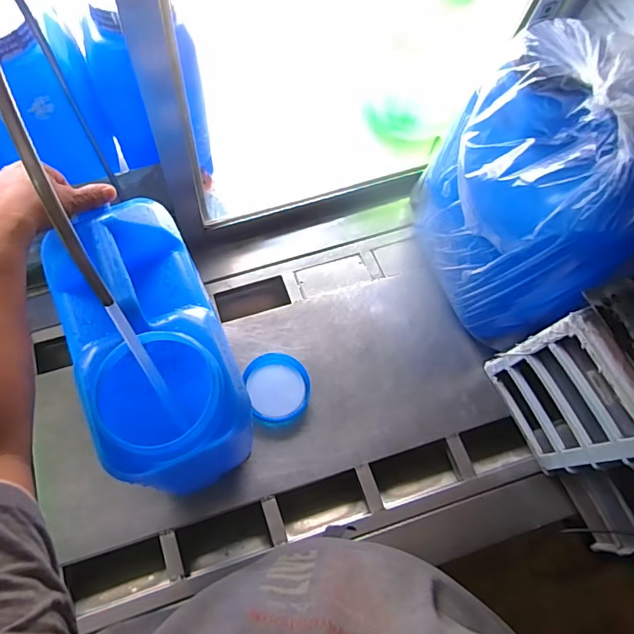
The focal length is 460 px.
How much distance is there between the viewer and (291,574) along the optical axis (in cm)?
40.8

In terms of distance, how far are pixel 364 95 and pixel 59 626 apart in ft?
3.804

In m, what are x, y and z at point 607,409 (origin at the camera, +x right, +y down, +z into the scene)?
(0.413, 0.134, 0.732)

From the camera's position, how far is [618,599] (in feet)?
4.646

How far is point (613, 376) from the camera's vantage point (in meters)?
0.696

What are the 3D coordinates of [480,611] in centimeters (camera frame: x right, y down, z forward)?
(15.4, 28.7, 47.8)

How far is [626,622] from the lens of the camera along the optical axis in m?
1.395

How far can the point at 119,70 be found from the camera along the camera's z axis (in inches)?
28.50

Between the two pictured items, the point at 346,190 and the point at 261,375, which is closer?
the point at 261,375

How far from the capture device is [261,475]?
2.708 feet

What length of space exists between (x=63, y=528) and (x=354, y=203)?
842 mm

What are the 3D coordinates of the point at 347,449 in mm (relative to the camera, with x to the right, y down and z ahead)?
(48, 240, 857)

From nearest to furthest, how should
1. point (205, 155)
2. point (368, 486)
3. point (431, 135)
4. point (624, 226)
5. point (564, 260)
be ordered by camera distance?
point (624, 226), point (564, 260), point (368, 486), point (205, 155), point (431, 135)

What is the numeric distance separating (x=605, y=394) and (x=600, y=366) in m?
0.056

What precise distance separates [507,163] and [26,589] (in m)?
0.717

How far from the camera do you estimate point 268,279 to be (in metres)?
0.984

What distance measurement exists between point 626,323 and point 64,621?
0.768m

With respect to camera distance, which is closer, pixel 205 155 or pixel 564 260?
pixel 564 260

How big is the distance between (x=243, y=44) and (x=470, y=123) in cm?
65.2

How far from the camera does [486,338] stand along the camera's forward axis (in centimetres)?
96.7

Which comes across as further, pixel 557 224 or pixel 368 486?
pixel 368 486

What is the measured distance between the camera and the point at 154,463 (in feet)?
1.420

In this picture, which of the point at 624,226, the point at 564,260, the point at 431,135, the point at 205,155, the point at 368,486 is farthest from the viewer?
the point at 431,135
